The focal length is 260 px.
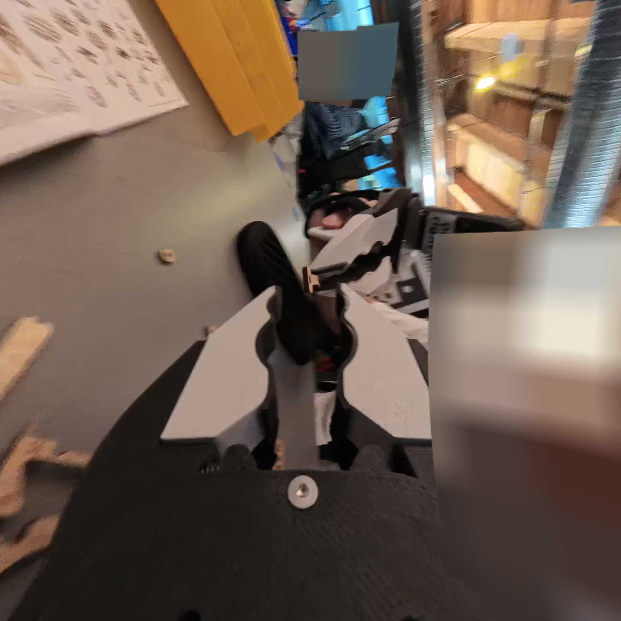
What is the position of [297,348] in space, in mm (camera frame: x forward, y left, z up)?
(311, 15, -45)

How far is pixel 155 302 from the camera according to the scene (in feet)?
0.49

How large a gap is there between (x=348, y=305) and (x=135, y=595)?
0.10 metres

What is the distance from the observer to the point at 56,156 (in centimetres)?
12.1

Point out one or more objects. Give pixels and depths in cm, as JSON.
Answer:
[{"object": "instruction sheet", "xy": [67, 67], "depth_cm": 13.8}, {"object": "table", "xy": [101, 218], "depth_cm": 13.3}, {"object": "black sleeve", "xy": [265, 265], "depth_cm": 27.6}, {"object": "yellow bin", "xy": [235, 60], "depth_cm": 29.0}]

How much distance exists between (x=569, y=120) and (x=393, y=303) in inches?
103.56

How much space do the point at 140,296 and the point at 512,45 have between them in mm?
4722

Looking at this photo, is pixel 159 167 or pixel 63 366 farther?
pixel 159 167

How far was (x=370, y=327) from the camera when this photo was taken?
100 mm

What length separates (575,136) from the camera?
2037mm

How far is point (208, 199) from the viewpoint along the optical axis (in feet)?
0.80

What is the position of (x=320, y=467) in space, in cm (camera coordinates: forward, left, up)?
(30.2, -1.1, -18.2)

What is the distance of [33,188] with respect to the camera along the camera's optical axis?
0.355 ft

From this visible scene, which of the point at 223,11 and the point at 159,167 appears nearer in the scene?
the point at 159,167

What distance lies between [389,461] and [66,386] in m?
0.12

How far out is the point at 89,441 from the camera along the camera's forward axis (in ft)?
0.33

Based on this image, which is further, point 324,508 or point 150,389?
point 150,389

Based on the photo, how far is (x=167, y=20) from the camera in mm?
269
